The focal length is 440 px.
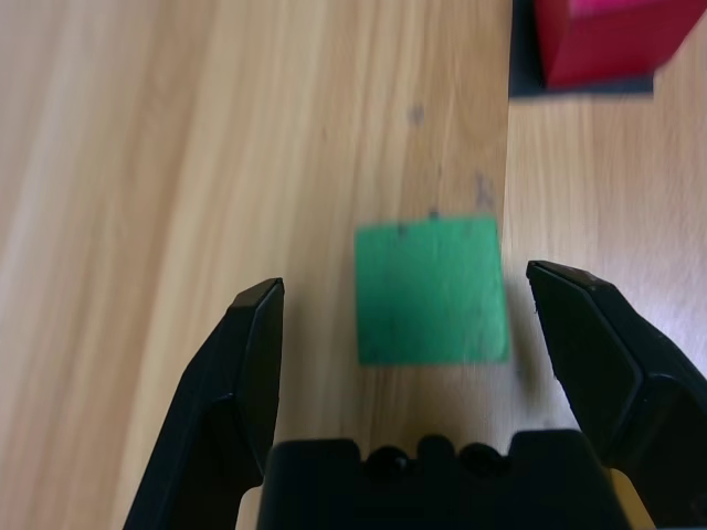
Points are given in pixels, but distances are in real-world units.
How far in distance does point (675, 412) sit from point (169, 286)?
0.188m

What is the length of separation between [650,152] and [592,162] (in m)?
0.020

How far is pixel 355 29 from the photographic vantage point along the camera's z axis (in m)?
0.207

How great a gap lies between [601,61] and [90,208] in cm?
23.7

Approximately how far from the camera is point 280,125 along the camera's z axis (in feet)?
0.675

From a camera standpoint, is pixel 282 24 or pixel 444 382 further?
pixel 282 24

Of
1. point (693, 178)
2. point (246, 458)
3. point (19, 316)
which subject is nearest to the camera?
point (246, 458)

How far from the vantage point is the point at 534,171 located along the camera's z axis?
17.1 cm

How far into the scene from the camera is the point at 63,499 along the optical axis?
0.610 ft

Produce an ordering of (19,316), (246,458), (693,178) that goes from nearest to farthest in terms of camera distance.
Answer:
1. (246,458)
2. (693,178)
3. (19,316)

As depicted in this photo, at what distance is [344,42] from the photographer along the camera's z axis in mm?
207

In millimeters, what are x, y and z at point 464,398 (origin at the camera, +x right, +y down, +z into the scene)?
(40, 48, 158)

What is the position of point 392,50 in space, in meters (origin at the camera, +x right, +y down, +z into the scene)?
(0.018, -0.100, 0.200)

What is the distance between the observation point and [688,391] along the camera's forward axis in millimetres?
72

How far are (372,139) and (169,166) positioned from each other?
0.102 metres

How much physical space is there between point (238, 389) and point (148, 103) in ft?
0.664

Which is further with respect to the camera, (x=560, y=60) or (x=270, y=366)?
(x=560, y=60)

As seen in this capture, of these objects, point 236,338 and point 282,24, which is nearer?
point 236,338

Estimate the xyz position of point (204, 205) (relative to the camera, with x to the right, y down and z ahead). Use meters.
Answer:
(-0.070, -0.029, 0.206)

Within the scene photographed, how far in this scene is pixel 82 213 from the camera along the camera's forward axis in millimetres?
220

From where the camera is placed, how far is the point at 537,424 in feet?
0.492

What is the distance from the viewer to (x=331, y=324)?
17.7 cm
